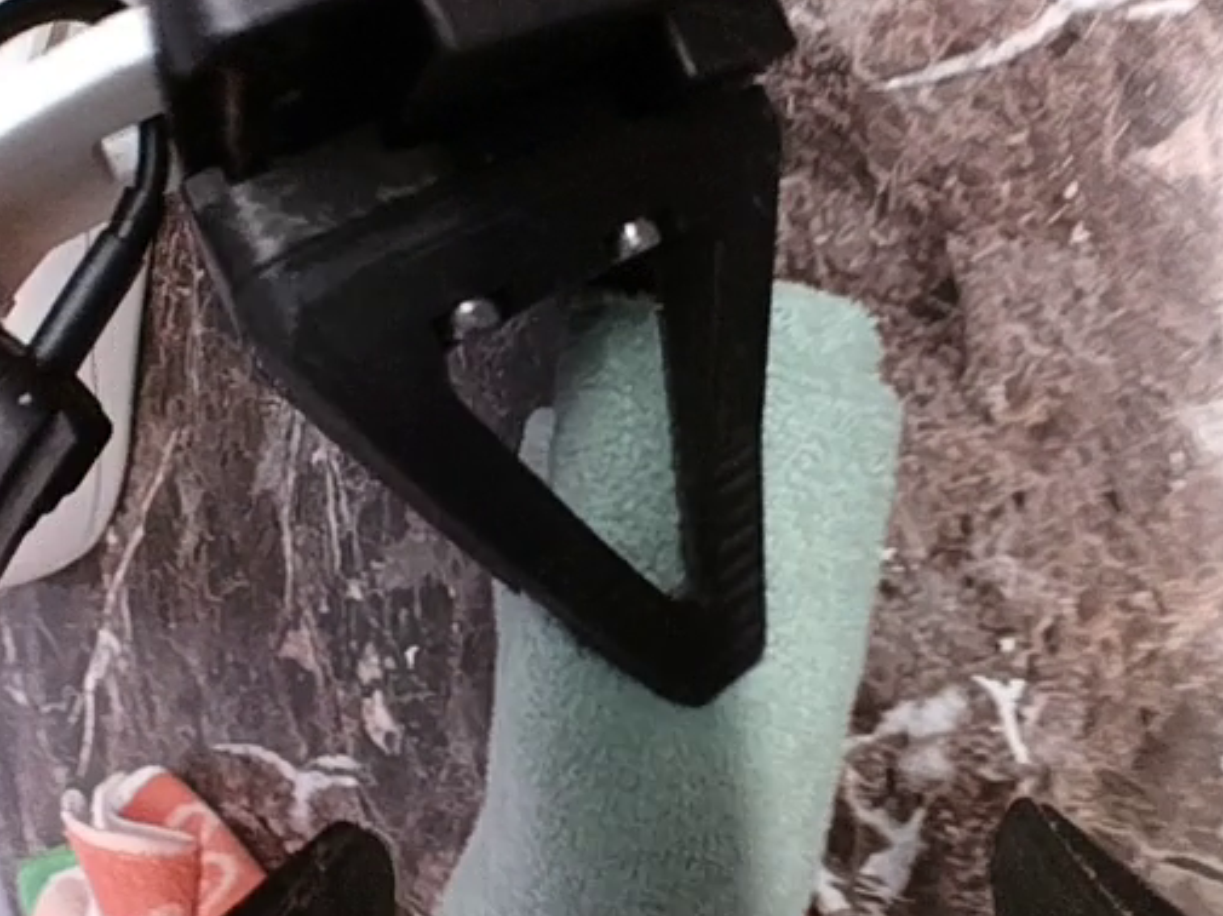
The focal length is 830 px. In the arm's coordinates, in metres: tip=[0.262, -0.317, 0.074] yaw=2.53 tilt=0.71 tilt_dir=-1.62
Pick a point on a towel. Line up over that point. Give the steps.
Towel: at (638, 866)
Where the gripper would land: (735, 836)
Offset right in the picture ~ -0.011 m
Offset up in the picture ~ -0.003 m
Picture right, in the arm's axes = (cos(yaw), sin(yaw)) = (cos(2.53), sin(2.53)) = (-0.819, 0.574)
Picture up, in the arm's axes = (-sin(yaw), cos(yaw)) = (-0.574, -0.819)
Move = offset right * picture right + offset up * picture up = -0.011 * (-0.819, 0.574) + (-0.003) * (-0.574, -0.819) = (0.011, -0.004) m
Target = tip + move = (0.262, -0.317) + (0.011, -0.004) = (0.273, -0.321) m
Distance to move = sqrt(0.011**2 + (-0.004)**2) = 0.012 m
Lined up already (within 0.02 m)? 0.012 < 0.02, so yes
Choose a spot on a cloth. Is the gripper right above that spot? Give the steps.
Cloth: at (153, 866)
Where the gripper would land: (735, 836)
Offset right in the picture ~ -0.186 m
Offset up in the picture ~ -0.055 m
Picture right, in the arm's axes = (cos(yaw), sin(yaw)) = (cos(2.53), sin(2.53)) = (-0.819, 0.574)
Picture up, in the arm's axes = (-sin(yaw), cos(yaw)) = (-0.574, -0.819)
Move = offset right * picture right + offset up * picture up = -0.186 * (-0.819, 0.574) + (-0.055) * (-0.574, -0.819) = (0.184, -0.062) m
Target = tip + move = (0.262, -0.317) + (0.184, -0.062) = (0.446, -0.379) m
Distance to move = sqrt(0.184**2 + (-0.062)**2) = 0.194 m
Lined up (within 0.02 m)? 0.194 >= 0.02, so no
